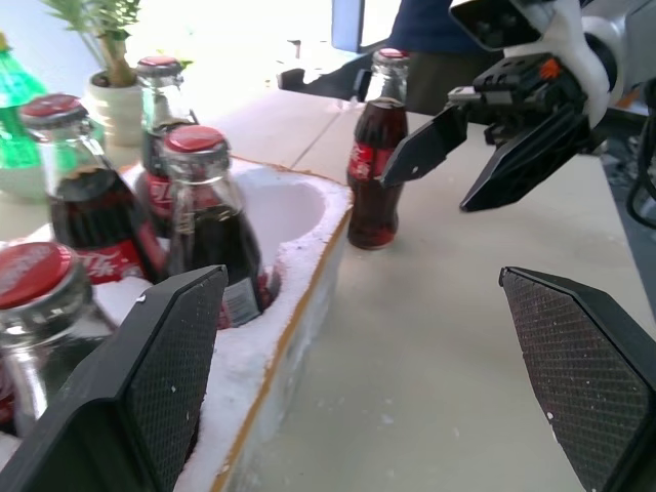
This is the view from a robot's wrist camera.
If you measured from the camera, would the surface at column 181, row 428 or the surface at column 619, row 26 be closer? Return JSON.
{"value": "surface at column 181, row 428"}

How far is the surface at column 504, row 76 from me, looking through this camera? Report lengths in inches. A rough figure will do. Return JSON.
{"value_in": 9}

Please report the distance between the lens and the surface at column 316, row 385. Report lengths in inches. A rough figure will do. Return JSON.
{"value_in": 11}

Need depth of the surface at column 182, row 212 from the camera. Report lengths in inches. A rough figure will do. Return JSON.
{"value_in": 7}

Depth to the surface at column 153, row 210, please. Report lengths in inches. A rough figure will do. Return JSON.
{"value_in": 11}

